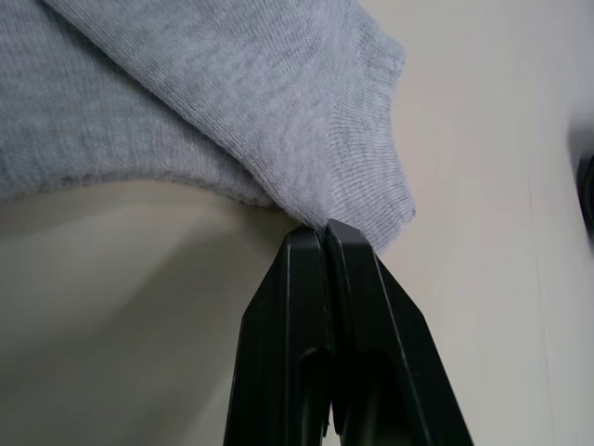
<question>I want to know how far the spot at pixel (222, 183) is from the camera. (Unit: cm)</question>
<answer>8.4 centimeters</answer>
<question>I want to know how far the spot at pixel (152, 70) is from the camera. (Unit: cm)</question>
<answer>7.2 centimeters</answer>
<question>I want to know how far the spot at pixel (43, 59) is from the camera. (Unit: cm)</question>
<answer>6.7 centimeters</answer>
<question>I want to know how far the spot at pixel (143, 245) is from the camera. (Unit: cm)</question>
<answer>8.1 centimeters</answer>
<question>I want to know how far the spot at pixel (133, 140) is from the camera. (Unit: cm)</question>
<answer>7.3 centimeters</answer>
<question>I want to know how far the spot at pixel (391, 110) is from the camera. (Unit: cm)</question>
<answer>12.7 centimeters</answer>
